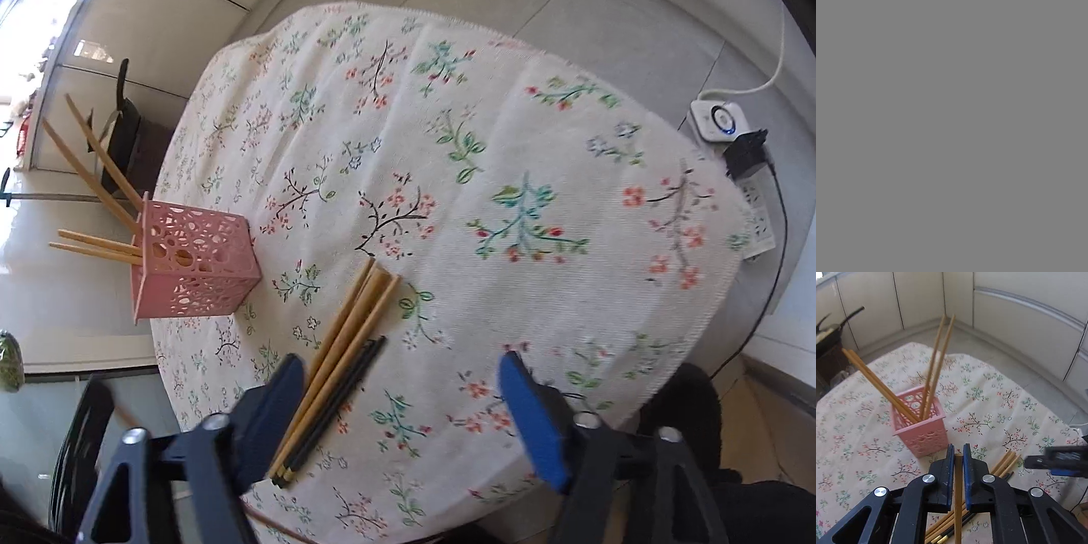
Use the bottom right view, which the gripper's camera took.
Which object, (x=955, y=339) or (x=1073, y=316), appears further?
(x=955, y=339)

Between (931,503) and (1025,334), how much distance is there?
86.9cm

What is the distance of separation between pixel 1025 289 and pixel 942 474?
83.4cm

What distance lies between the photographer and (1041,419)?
0.303 meters

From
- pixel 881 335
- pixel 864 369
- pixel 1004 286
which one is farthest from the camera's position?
pixel 881 335

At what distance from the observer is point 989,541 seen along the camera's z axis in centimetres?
16.9

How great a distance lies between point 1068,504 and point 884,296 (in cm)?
138.0

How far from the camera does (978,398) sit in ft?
1.165

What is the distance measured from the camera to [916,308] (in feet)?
3.427

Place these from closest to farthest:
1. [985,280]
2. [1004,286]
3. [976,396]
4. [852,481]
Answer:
[852,481], [976,396], [1004,286], [985,280]

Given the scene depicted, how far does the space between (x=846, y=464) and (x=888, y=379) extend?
259 millimetres

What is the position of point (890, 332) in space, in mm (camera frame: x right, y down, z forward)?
(-502, -613, 1075)

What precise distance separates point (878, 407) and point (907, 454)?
15.1 centimetres

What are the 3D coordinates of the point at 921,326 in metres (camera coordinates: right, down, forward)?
(-0.273, -0.713, 1.202)

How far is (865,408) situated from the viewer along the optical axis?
356mm

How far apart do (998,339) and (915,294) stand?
746mm

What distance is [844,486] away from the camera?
9.18 inches

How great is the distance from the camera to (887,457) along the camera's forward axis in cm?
27.6

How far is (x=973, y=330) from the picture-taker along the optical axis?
108.3 cm

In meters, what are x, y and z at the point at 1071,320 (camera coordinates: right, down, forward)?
(0.496, -0.378, 0.422)

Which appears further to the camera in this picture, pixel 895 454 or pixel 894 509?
pixel 895 454

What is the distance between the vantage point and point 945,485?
0.075m

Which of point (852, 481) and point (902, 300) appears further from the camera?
point (902, 300)
